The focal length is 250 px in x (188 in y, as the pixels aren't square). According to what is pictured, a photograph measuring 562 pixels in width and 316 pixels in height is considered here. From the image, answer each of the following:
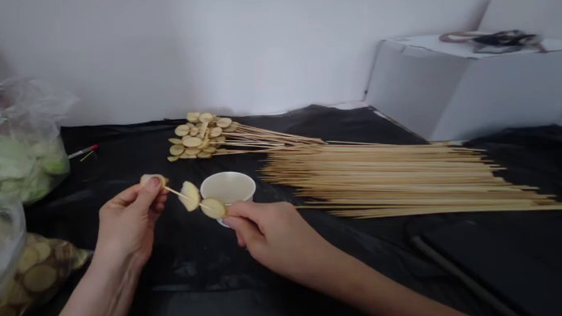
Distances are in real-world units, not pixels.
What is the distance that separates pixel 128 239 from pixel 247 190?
0.534 ft

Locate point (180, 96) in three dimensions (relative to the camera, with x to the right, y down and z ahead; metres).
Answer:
(-0.255, -0.210, 0.606)

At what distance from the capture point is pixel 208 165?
1.663ft

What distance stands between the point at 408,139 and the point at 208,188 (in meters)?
0.456

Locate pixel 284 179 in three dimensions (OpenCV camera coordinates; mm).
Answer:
(2, 47, 480)

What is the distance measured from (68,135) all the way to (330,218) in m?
0.679

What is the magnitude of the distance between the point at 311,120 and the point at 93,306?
1.954 ft

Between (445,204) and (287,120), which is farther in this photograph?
(287,120)

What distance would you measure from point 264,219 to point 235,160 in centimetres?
28.0

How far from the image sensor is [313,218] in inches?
16.52

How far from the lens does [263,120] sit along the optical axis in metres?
0.675

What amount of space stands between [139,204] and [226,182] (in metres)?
0.125

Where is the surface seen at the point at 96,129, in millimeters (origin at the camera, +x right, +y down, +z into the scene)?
(-501, -92, 591)

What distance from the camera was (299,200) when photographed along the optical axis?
446 mm

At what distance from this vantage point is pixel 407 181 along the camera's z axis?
487 millimetres

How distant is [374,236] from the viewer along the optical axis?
1.308 ft

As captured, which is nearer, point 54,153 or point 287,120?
point 54,153

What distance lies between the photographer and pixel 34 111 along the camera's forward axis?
0.324 m

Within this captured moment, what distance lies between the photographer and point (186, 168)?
49.5 cm

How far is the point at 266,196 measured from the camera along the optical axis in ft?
1.456
